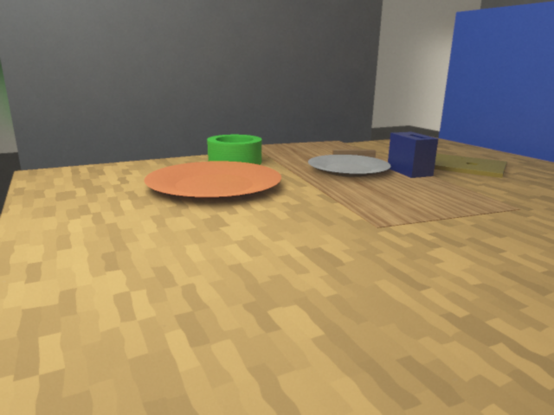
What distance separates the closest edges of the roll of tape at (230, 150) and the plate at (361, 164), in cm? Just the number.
10
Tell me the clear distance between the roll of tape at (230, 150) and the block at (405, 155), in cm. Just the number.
25
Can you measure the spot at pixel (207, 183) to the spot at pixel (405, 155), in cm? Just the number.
36
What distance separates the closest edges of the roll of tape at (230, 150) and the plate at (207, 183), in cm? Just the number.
1
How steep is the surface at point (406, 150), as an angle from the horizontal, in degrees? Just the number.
90
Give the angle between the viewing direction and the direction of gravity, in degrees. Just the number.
71
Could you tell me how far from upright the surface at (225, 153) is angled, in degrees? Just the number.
0
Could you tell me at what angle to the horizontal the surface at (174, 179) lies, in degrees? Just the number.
17
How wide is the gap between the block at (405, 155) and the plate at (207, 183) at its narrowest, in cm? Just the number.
24
